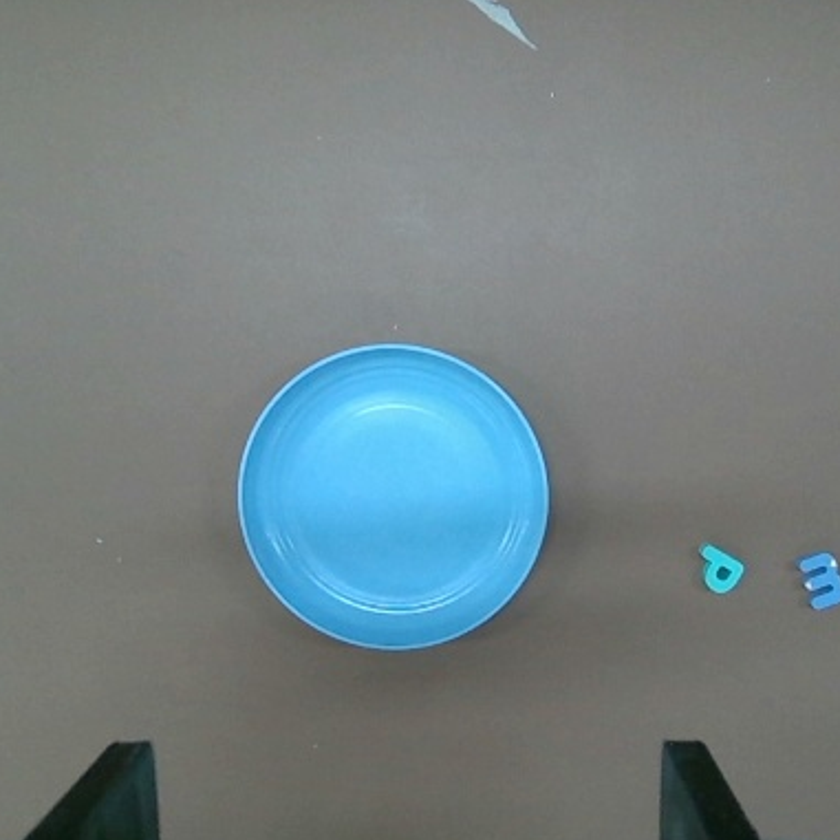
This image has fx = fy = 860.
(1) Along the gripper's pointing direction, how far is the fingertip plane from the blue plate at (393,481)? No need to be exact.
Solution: 40 centimetres
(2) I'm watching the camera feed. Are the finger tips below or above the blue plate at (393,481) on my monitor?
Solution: Below
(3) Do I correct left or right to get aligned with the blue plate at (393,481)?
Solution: Left
